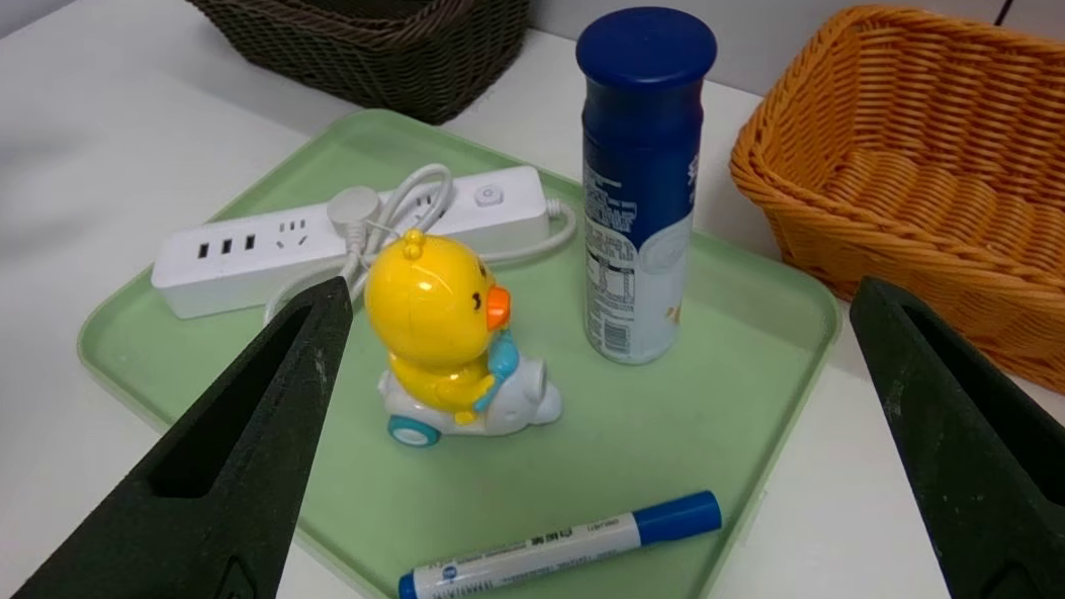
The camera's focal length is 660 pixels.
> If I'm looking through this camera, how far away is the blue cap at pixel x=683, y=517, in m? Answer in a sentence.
From where the picture was taken, the blue cap at pixel x=683, y=517 is about 0.29 meters away.
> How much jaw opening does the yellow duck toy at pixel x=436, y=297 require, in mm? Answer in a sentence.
The physical width of the yellow duck toy at pixel x=436, y=297 comes out to 57 millimeters.
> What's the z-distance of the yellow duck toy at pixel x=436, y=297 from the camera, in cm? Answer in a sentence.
Along the camera's viewing axis, the yellow duck toy at pixel x=436, y=297 is 25 centimeters out.
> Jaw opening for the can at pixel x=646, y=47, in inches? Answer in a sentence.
The estimated width of the can at pixel x=646, y=47 is 2 inches.
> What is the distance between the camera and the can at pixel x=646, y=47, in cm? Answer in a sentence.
From where the picture was taken, the can at pixel x=646, y=47 is about 23 centimeters away.
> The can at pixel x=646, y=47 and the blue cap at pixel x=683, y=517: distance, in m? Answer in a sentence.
The Euclidean distance from the can at pixel x=646, y=47 to the blue cap at pixel x=683, y=517 measures 0.19 meters.
